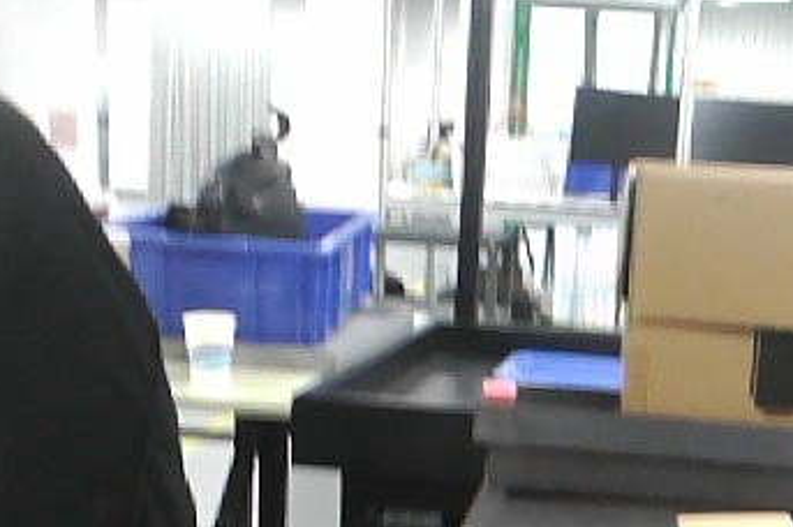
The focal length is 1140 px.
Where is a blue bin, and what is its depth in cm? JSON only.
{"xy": [292, 294], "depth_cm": 173.1}
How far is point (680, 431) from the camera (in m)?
1.016
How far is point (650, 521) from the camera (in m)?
0.989
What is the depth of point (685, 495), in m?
1.034
